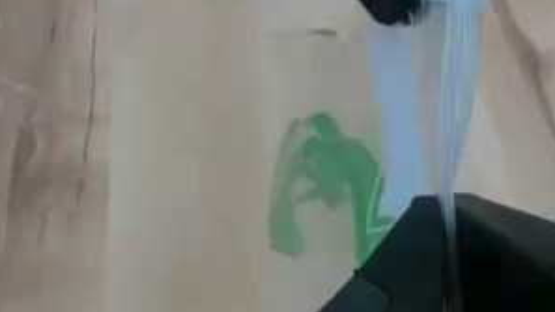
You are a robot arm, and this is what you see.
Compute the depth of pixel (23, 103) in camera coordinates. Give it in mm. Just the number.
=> 340
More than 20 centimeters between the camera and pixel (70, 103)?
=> Yes.
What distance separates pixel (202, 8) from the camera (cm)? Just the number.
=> 38.6
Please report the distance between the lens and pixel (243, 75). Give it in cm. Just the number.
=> 36.4
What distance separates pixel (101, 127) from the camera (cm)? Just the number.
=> 33.7
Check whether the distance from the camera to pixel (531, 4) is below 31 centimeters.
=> No.
